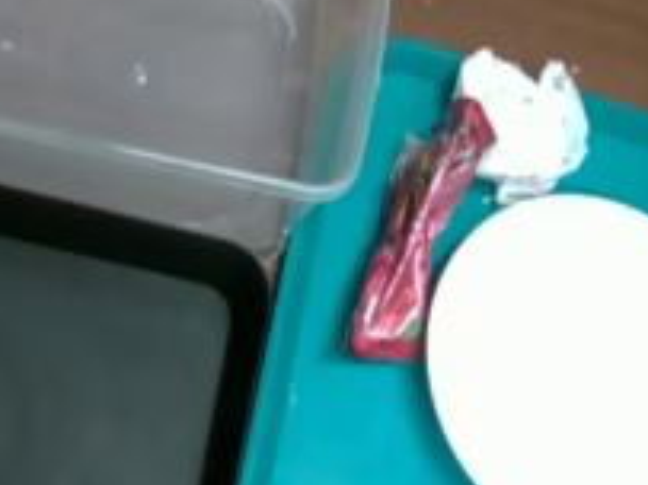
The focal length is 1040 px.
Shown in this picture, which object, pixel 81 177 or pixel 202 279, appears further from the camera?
pixel 202 279

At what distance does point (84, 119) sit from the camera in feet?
1.691

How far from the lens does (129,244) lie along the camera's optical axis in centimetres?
48.5

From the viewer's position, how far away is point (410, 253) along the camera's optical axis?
51.1 cm

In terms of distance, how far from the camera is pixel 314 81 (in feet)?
1.803

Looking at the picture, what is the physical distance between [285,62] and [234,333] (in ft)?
0.509

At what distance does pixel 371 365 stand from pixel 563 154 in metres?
0.156

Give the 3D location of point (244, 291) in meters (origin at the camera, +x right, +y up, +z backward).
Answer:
(-0.038, -0.023, -0.492)

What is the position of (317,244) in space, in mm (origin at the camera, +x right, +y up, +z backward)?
(-4, -1, -530)

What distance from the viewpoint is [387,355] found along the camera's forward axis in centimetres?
51.1

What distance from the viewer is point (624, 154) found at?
23.67 inches

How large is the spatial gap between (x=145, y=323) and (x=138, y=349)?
13mm

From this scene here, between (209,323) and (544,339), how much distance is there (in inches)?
6.92

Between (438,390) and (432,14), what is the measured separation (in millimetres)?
226

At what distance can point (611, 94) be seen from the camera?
619 millimetres

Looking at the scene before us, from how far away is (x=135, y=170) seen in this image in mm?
424

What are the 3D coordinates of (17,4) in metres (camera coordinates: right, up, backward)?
(-0.159, 0.123, -0.527)

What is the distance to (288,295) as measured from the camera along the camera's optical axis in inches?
20.09

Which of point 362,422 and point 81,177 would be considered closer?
point 81,177

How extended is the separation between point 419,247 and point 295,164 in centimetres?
7.7
